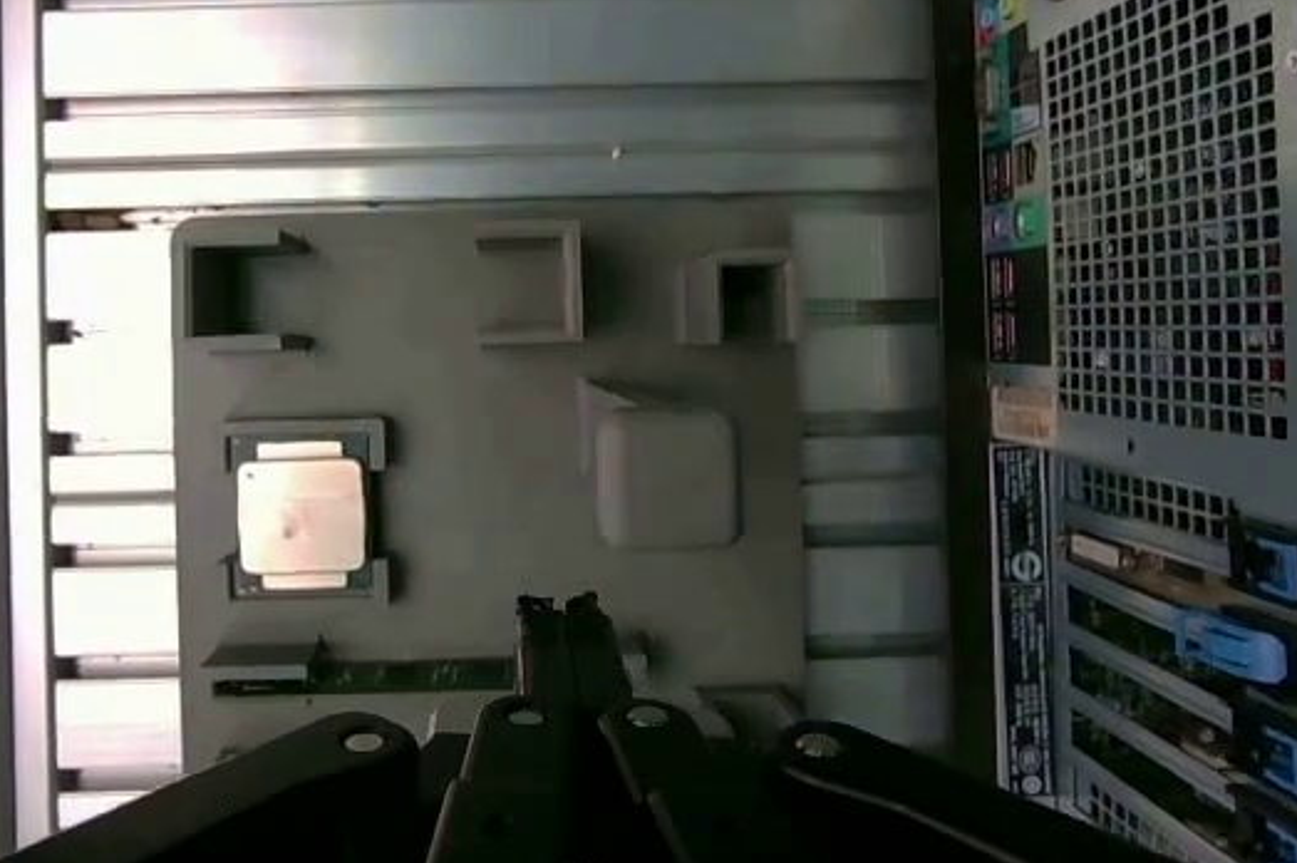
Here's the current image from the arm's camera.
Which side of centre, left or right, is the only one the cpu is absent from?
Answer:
right
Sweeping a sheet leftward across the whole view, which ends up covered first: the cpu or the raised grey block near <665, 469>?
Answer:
the raised grey block
